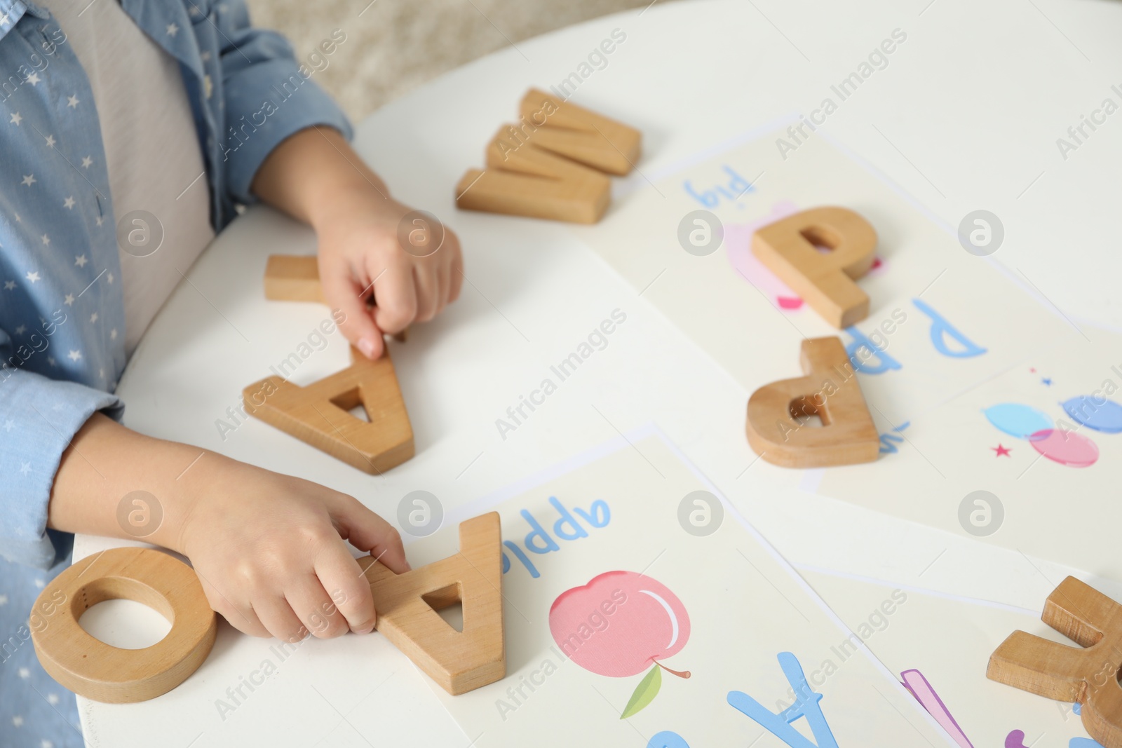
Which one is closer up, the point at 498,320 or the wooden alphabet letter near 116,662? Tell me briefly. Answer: the wooden alphabet letter near 116,662
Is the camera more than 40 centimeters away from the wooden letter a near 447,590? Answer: yes
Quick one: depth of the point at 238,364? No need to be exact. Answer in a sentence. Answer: It's about 64 centimeters away.
